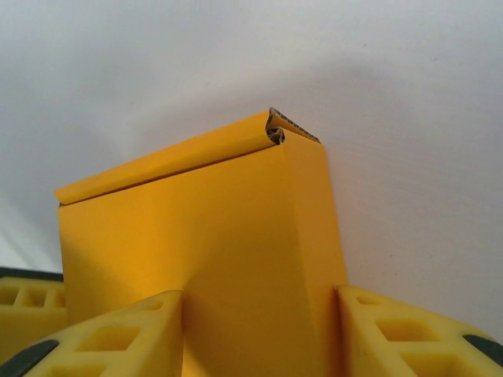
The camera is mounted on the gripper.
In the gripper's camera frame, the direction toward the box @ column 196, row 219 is up.
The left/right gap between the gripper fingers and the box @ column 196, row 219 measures two centimetres to the left.
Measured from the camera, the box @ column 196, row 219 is nine centimetres away.
